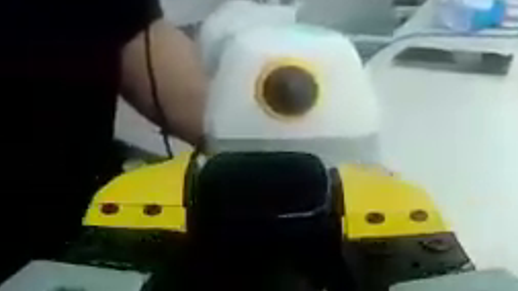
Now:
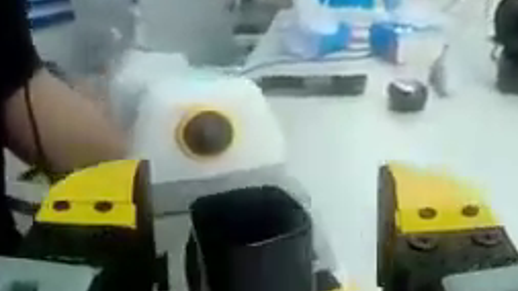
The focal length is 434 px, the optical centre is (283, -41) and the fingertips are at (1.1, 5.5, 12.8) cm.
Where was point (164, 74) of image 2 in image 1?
[257, 24]
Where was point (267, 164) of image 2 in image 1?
[359, 132]
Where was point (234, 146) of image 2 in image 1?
[319, 106]
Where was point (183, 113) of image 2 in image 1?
[265, 65]
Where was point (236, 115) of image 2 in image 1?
[323, 72]
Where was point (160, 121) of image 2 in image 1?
[242, 72]
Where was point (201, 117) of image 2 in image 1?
[284, 71]
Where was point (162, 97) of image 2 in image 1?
[248, 46]
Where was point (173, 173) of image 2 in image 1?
[250, 130]
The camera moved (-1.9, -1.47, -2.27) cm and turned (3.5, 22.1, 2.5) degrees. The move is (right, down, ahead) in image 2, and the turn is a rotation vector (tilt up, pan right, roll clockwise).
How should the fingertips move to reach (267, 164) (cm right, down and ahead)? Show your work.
Match in image 1: (359, 132)
Lens distortion: too large to triangulate
Depth ≈ 19.6 cm
Right of the camera ≈ -0.8 cm
Down from the camera ≈ 10.1 cm
From the fingertips = (right, down, depth) - fingertips = (-0.8, 10.1, 19.6) - (1.1, 5.5, 12.8) = (-1.9, 4.6, 6.8) cm
Would closing now pinch that exact spot? no
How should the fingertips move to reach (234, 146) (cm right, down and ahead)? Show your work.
Match in image 1: (319, 106)
Lens distortion: too large to triangulate
Depth ≈ 18.5 cm
Right of the camera ≈ -2.2 cm
Down from the camera ≈ 8.5 cm
From the fingertips = (right, down, depth) - fingertips = (-2.2, 8.5, 18.5) - (1.1, 5.5, 12.8) = (-3.3, 3.0, 5.7) cm
Would closing now pinch that exact spot? no
